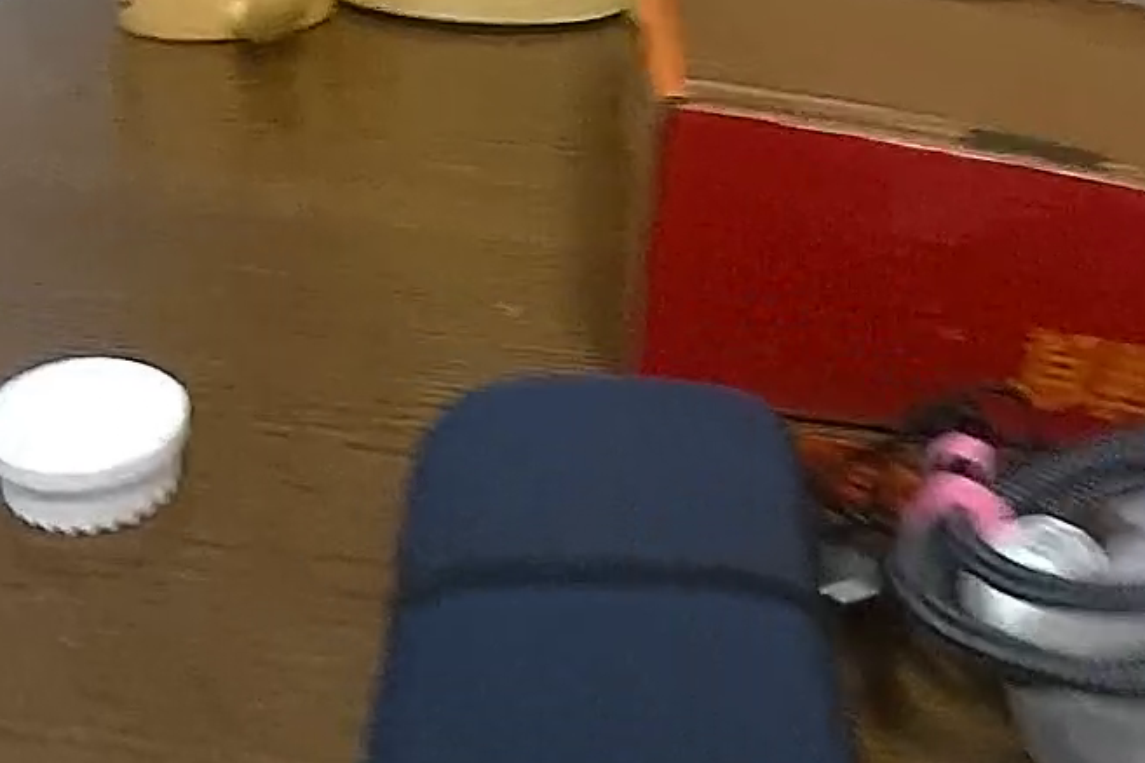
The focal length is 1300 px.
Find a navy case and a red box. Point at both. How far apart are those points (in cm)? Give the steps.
Navy case: pixel (614, 708), depth ~ 18.1 cm
Red box: pixel (954, 255), depth ~ 26.2 cm
Difference across the image ~ 11.2 cm
Depth difference = 26.2 - 18.1 = 8.1 cm
Total distance = sqrt(difference across the image**2 + depth difference**2) = sqrt(11.2**2 + 8.1**2) = 13.8 cm
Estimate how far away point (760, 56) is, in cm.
45.3
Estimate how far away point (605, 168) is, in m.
0.40
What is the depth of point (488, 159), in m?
0.40
